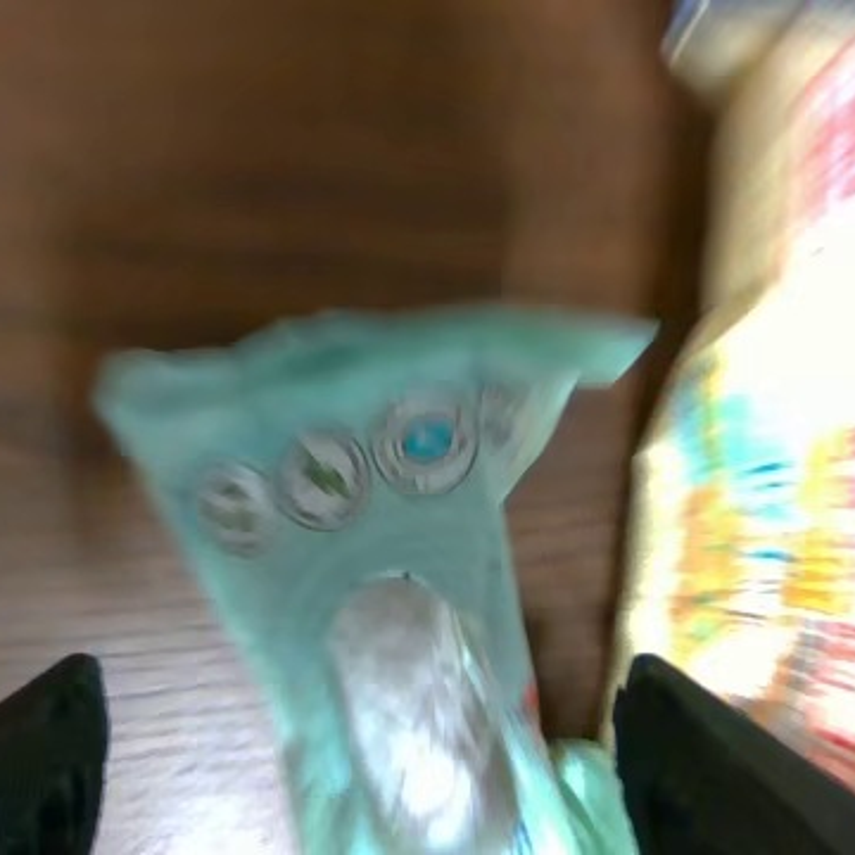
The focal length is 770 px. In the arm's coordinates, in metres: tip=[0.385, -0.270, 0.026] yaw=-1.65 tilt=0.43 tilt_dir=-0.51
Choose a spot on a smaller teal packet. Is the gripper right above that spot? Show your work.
Smaller teal packet: at (388, 547)
Going straight down, the gripper lands at: (330, 663)
Offset right in the picture ~ 0.008 m
Offset up in the picture ~ 0.016 m
Picture right, in the arm's axes = (cos(yaw), sin(yaw)) = (cos(-1.65), sin(-1.65)) = (-0.079, -0.997)
Picture up, in the arm's axes = (-sin(yaw), cos(yaw)) = (0.997, -0.079)
Move = offset right * picture right + offset up * picture up = 0.008 * (-0.079, -0.997) + 0.016 * (0.997, -0.079) = (0.015, -0.009) m
New position = tip + move = (0.385, -0.270) + (0.015, -0.009) = (0.400, -0.279) m
Distance to move = sqrt(0.015**2 + (-0.009)**2) = 0.017 m
Lined up (within 0.02 m)? 0.017 < 0.02, so yes
